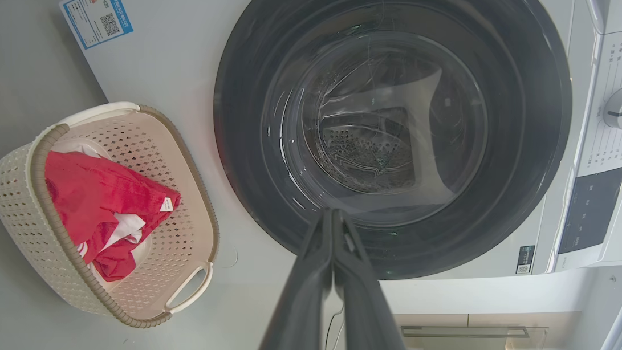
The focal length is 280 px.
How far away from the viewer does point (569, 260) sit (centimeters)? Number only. 41.1
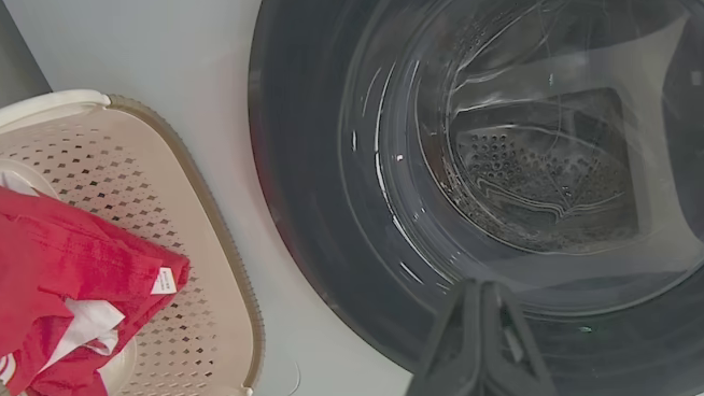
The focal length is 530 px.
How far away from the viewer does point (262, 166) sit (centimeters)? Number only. 42.3
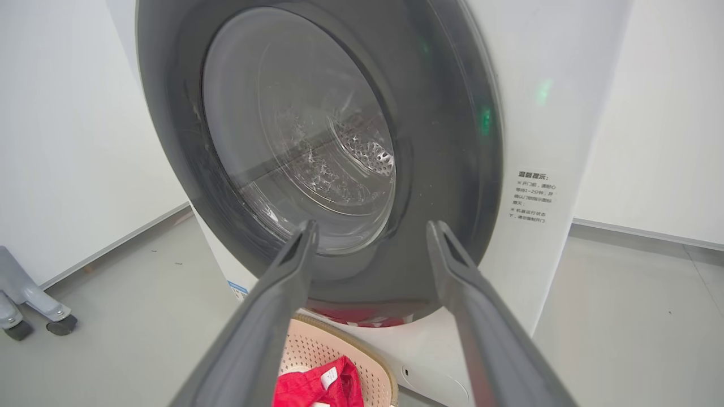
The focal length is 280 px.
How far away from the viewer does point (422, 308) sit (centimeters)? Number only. 29.1
